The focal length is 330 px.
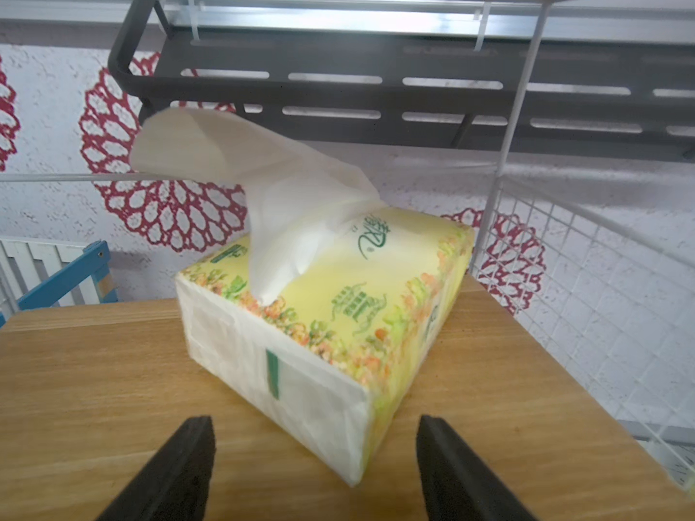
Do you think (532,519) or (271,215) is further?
(271,215)

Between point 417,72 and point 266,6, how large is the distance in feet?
0.44

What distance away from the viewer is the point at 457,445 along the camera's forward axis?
85mm

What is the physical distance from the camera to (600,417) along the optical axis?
14.7 cm

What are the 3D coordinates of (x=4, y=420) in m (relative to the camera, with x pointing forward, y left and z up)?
(0.122, 0.142, -0.062)

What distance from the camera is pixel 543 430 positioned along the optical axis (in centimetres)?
14.1

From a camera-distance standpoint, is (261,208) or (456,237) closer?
(261,208)

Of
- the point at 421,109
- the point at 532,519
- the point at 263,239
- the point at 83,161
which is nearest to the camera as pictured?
the point at 532,519

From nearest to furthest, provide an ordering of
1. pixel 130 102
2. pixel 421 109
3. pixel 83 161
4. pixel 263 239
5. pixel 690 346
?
pixel 263 239
pixel 421 109
pixel 130 102
pixel 83 161
pixel 690 346

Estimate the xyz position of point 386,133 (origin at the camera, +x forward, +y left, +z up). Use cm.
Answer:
(24.7, -2.8, 8.9)

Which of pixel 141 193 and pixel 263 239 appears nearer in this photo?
pixel 263 239

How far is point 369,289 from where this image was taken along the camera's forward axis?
127 mm

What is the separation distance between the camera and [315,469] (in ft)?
0.40

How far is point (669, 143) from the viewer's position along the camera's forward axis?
242 mm

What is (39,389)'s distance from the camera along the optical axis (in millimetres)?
135

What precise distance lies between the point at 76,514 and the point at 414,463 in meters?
0.12

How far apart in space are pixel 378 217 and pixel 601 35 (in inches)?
9.96

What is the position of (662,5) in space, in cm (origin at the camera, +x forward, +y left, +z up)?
(26.2, -23.1, 17.7)

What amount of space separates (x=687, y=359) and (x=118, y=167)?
735 millimetres

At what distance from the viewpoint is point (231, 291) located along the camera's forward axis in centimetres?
12.4

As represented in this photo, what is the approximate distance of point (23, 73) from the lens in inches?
12.13

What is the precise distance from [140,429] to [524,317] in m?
0.44

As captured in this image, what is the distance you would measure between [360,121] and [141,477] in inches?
9.20
